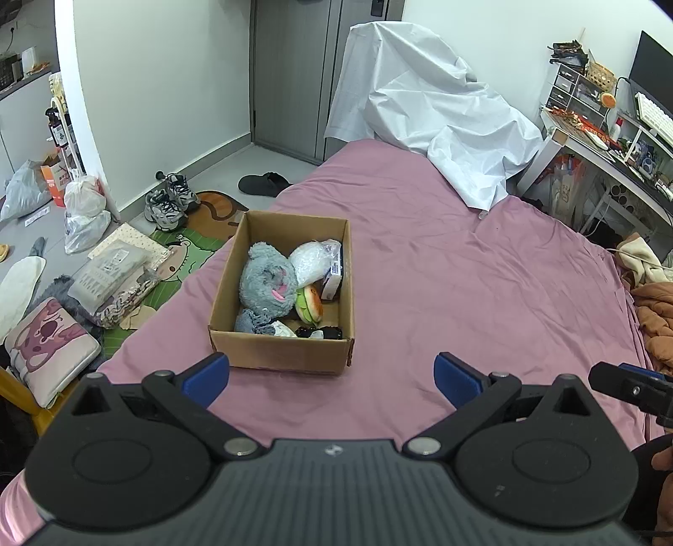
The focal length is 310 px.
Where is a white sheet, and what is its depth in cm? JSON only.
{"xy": [429, 105], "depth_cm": 84.0}
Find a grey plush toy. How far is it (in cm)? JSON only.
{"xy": [267, 279], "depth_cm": 40.8}
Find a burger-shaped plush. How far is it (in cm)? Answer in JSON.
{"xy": [310, 305], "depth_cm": 40.8}
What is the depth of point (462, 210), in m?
0.646
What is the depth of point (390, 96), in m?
0.761
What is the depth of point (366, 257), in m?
0.527
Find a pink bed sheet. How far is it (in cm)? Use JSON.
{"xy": [463, 286], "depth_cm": 49.5}
